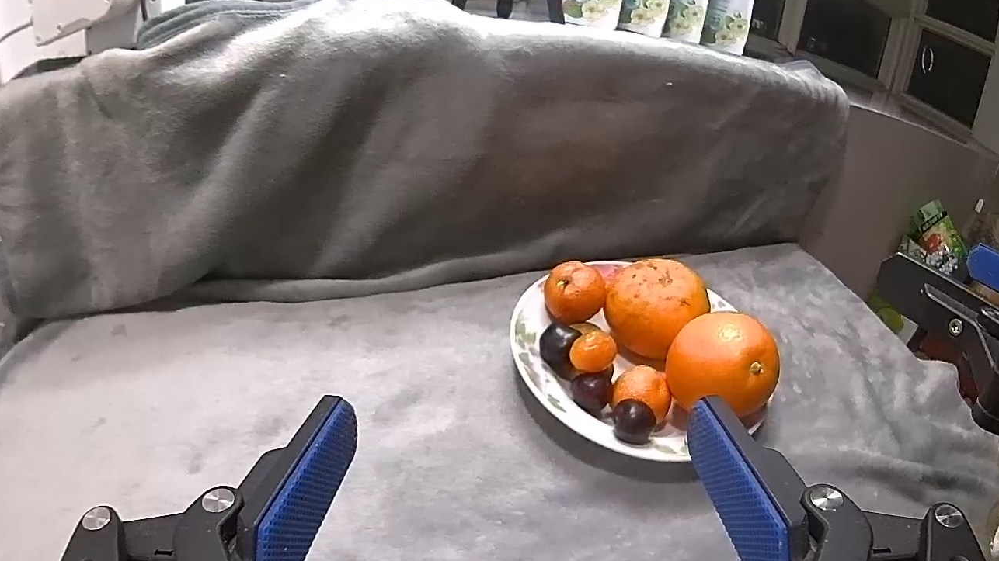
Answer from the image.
What's the grasp width for the small orange fruit at (572,285) (mm)? Reply in plain English.

The small orange fruit at (572,285) has a width of 41 mm.

Estimate the true distance between the large orange at (723,356) and the small orange fruit at (572,285). Give it in mm. Reply in plain English.

The actual distance between the large orange at (723,356) and the small orange fruit at (572,285) is close to 111 mm.

Could you estimate how far the grey blanket at (330,146) is from the camera (mm)? Reply in plain English.

The estimated depth of the grey blanket at (330,146) from the camera is 295 mm.

Depth comparison between the small orange fruit at (572,285) and the large orange at (723,356): which is farther? Reply in plain English.

Checking the small orange fruit at (572,285) against the large orange at (723,356), the farther from the camera turns out to be the small orange fruit.

